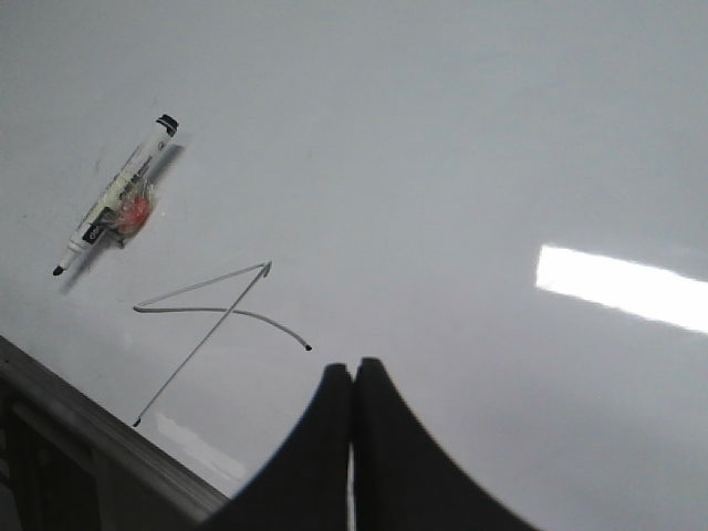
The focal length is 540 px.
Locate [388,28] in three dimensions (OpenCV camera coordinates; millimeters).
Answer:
(23, -168, 405)

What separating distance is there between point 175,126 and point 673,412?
1.188ft

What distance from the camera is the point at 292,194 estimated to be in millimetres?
363

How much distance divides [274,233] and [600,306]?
0.197 meters

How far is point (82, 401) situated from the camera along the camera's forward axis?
0.337 meters

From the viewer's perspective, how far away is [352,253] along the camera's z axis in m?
0.326

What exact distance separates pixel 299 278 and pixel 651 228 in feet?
0.635

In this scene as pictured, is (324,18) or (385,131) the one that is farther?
(324,18)

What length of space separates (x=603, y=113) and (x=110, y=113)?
1.283 feet

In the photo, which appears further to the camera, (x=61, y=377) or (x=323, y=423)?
(x=61, y=377)

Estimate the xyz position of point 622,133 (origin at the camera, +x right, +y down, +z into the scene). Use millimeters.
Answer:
(146, -67, 303)

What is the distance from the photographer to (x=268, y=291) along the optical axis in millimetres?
334

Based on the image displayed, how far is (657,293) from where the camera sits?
25.9cm

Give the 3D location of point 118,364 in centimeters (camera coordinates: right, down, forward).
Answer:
(-15.1, 7.0, 34.5)

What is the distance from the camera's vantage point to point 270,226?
1.170 ft

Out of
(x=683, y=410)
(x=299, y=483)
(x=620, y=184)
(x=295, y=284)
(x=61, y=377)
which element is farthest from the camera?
(x=61, y=377)

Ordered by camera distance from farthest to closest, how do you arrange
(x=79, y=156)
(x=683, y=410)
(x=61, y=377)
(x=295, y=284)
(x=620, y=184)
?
(x=79, y=156), (x=61, y=377), (x=295, y=284), (x=620, y=184), (x=683, y=410)

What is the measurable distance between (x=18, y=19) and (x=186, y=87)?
31.4 cm

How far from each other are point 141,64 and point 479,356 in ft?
1.317

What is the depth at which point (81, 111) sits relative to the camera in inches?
19.21

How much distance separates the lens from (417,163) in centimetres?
34.1

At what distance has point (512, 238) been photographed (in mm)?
296
